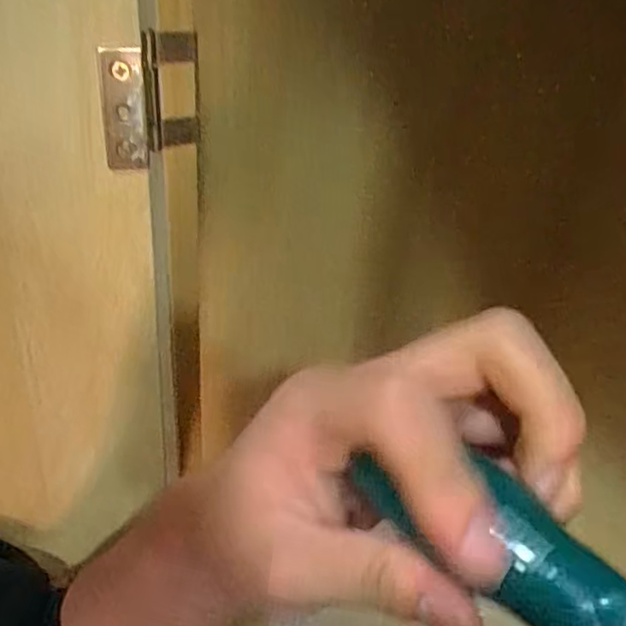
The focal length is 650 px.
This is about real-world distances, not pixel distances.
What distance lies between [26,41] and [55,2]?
0.059 ft

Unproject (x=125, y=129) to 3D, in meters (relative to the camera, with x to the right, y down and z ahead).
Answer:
(-0.079, -0.077, 0.273)

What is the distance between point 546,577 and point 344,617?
77.6 cm

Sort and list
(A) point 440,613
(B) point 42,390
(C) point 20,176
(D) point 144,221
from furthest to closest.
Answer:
(B) point 42,390 → (D) point 144,221 → (C) point 20,176 → (A) point 440,613

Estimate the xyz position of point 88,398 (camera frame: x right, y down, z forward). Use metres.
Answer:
(-0.119, 0.045, 0.347)

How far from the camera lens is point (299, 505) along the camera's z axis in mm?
183

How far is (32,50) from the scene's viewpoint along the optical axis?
9.75 inches

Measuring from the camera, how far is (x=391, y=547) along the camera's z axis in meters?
0.17

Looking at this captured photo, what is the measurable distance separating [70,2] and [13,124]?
53mm

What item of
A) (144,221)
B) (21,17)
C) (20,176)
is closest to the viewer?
(21,17)

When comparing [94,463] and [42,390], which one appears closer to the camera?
[42,390]

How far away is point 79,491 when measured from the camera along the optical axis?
1.229 feet

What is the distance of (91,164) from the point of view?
0.916 ft

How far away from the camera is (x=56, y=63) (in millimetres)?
253

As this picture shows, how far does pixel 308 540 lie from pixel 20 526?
0.852ft

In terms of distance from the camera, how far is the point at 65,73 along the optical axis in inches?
10.07

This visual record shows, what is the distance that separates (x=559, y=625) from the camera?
0.466ft

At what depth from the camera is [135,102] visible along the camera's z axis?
0.27 metres

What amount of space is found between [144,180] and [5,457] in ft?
0.57

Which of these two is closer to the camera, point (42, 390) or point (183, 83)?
point (183, 83)

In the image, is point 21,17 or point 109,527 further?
point 109,527

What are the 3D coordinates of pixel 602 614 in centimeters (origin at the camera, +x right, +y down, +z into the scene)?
(6.1, 6.3, 13.7)

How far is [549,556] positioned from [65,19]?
0.24 meters
